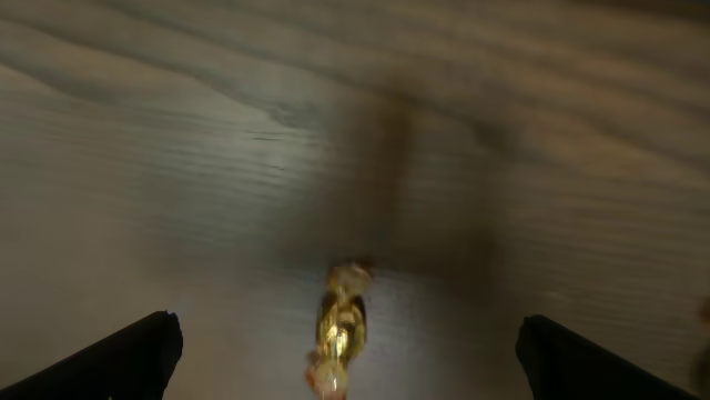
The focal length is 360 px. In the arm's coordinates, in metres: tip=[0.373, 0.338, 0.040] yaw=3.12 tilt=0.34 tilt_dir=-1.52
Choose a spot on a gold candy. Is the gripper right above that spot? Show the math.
Gold candy: at (342, 323)
Spot straight below the gripper: (358, 256)
Gap right in the picture ≈ -0.005 m
Gap up in the picture ≈ -0.025 m
Picture right, in the arm's axes = (cos(yaw), sin(yaw)) = (cos(3.12), sin(3.12)) = (-1.000, 0.022)
Picture up, in the arm's axes = (-sin(yaw), cos(yaw)) = (-0.022, -1.000)
Move = gap right · picture right + gap up · picture up = -0.005 · (-1.000, 0.022) + (-0.025) · (-0.022, -1.000) = (0.006, 0.025) m
Target = tip + move = (0.373, 0.338) + (0.006, 0.025) = (0.379, 0.363) m
Distance to move = √(0.006² + 0.025²) = 0.026 m
Lined up (within 0.02 m)? 0.026 ≥ 0.02, so no
